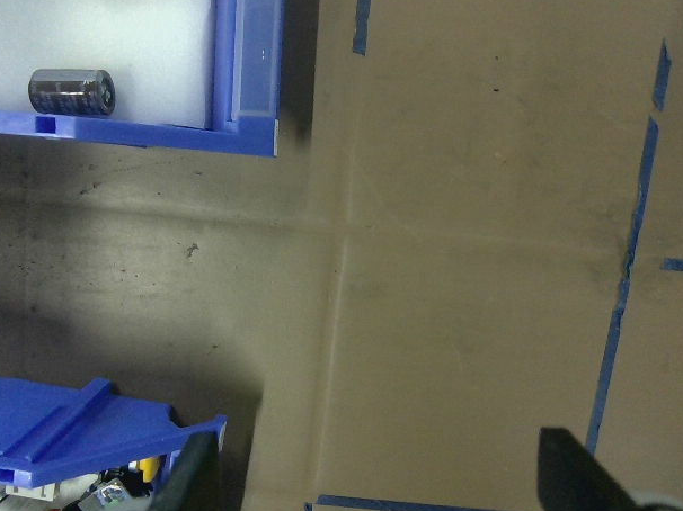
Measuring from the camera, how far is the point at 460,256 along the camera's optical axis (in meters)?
0.422

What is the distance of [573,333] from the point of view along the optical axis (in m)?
0.434

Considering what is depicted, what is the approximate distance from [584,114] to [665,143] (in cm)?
7.0

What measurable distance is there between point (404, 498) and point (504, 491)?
0.289 feet

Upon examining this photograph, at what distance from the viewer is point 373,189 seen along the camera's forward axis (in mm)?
412

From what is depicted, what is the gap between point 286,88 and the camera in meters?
0.398

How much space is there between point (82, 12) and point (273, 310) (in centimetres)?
26.6

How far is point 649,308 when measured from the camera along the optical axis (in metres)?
0.432

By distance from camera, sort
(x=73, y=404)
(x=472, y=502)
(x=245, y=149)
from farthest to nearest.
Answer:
1. (x=472, y=502)
2. (x=73, y=404)
3. (x=245, y=149)

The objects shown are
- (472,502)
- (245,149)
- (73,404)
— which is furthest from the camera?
(472,502)

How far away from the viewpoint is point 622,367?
440 millimetres

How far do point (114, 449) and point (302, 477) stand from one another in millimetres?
177

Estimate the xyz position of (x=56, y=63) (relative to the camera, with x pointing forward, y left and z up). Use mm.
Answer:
(385, 212, 143)

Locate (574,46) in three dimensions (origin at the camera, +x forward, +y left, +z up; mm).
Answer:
(397, -178, 160)

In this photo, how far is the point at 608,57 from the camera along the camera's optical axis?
0.399 metres

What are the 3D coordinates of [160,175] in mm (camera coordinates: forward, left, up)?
(407, 142, 63)

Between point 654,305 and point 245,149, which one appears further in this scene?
point 654,305

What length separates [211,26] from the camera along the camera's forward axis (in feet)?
1.267

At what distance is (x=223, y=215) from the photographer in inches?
16.25

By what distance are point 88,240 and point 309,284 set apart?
17.9 centimetres

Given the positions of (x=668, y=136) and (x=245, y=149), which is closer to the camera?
(x=245, y=149)

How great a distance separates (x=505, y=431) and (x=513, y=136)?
0.248 metres
